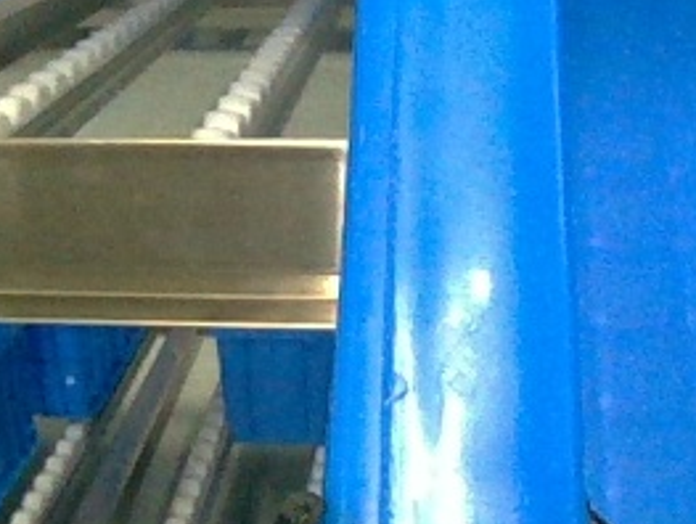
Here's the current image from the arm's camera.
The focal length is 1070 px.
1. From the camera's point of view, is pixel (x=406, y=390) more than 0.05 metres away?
yes
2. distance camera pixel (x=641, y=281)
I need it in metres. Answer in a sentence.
Relative to the camera, pixel (x=641, y=281) sits at a depth of 0.258 metres.
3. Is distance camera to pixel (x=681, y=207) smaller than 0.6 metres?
yes
